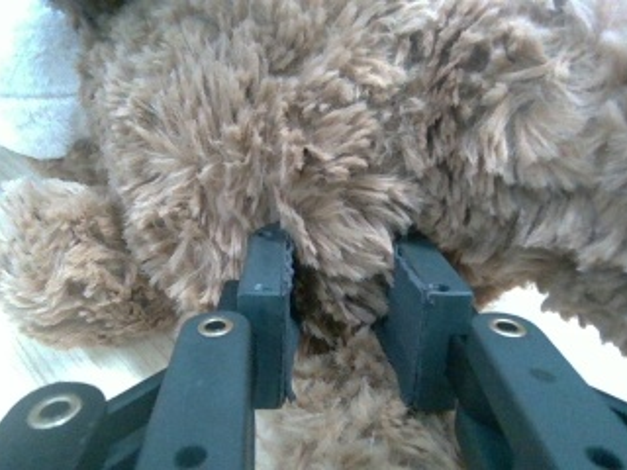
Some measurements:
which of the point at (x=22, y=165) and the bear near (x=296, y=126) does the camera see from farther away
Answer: the point at (x=22, y=165)
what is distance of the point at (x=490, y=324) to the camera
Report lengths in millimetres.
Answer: around 73 millimeters
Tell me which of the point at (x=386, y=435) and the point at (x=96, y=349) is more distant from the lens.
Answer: the point at (x=96, y=349)
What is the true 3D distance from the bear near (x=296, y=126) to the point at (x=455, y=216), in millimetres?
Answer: around 38 millimeters
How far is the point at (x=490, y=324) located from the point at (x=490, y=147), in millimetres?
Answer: around 32 millimeters
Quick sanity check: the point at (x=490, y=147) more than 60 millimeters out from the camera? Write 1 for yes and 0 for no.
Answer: 1
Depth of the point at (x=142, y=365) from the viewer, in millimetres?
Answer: around 143 millimeters
